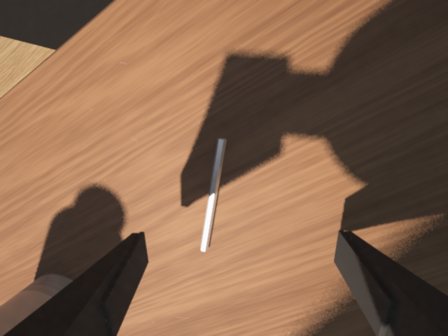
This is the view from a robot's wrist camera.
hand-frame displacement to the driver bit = 1.3 cm to the left, 1.4 cm up, 2.2 cm forward.
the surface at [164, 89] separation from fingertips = 7.9 cm.
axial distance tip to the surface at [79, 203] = 3.8 cm.
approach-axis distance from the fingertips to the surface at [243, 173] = 2.4 cm.
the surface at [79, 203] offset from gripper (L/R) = 9.0 cm to the left.
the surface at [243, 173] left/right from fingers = 0.2 cm to the right.
